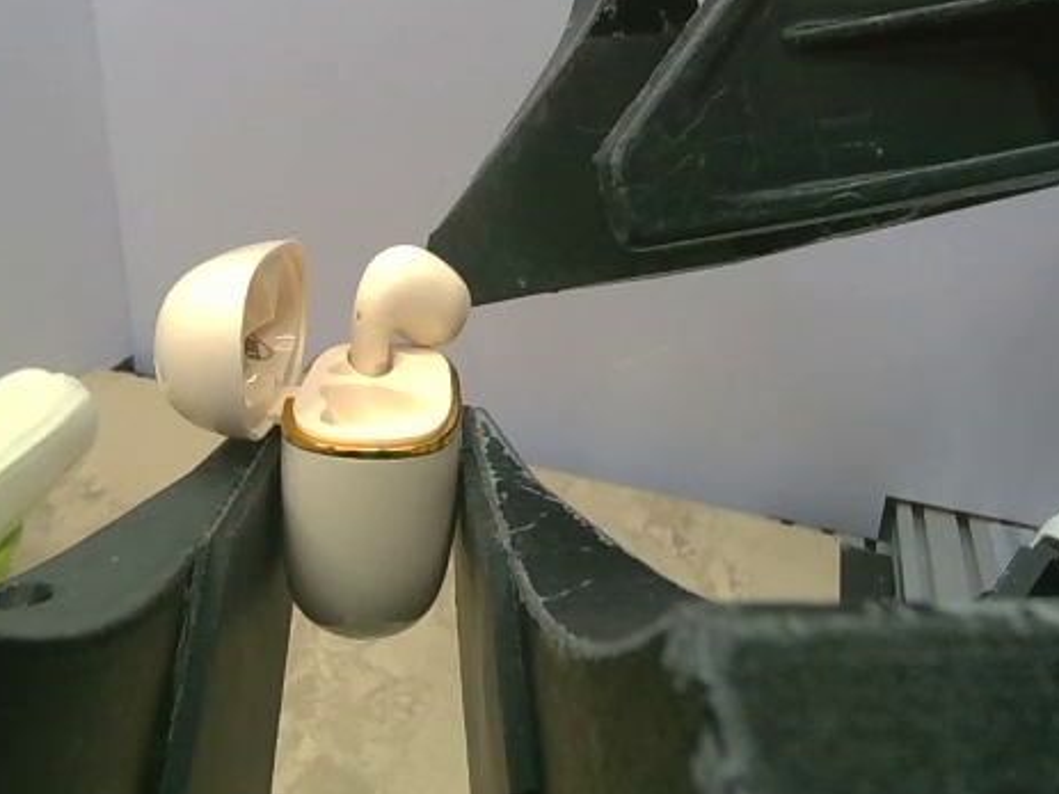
the earbud @ (415, 298) or the charging case @ (369, 442) farther away ... the earbud
required jaw opening for the earbud @ (415, 298) ... 1.8 cm
measured distance the charging case @ (369, 442) to the lid @ (232, 321) ... 2.1 cm
